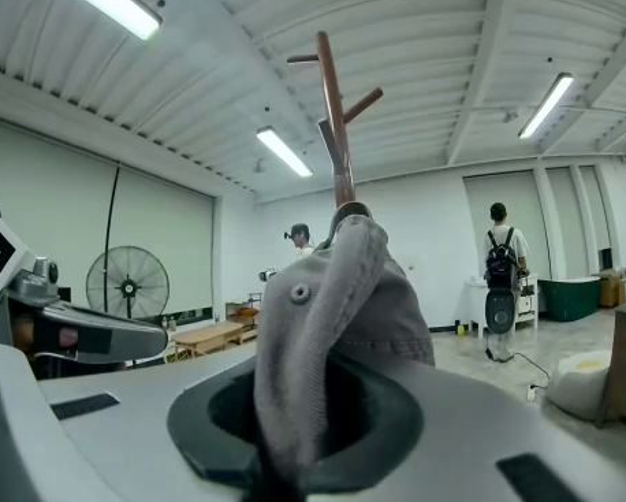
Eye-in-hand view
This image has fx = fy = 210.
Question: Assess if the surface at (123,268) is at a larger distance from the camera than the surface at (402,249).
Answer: no

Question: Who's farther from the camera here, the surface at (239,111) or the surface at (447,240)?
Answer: surface at (447,240)

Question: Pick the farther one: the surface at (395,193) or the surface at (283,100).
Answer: surface at (395,193)

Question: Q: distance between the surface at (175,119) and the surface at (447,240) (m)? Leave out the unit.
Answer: 5.73

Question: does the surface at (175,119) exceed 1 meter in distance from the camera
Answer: yes

